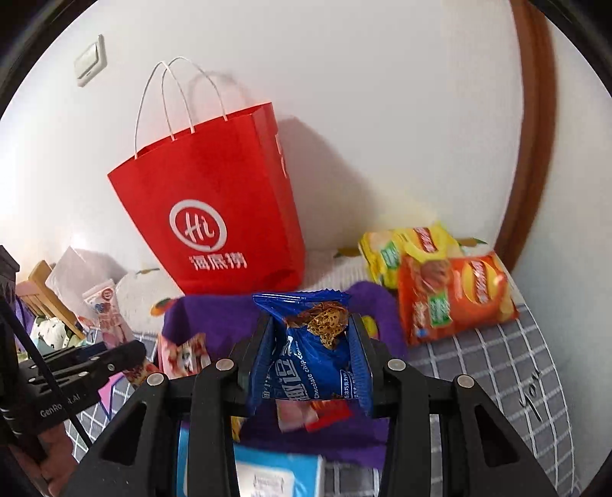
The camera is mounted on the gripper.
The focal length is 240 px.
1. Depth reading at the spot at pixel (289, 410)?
Close to 22.4 cm.
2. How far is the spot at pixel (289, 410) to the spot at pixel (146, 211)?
Around 30.9 cm.
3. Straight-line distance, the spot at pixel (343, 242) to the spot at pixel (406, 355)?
About 25.7 cm.
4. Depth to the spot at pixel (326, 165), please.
It's 35.1 cm away.
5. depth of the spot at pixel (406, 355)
Looks like 23.5 cm.
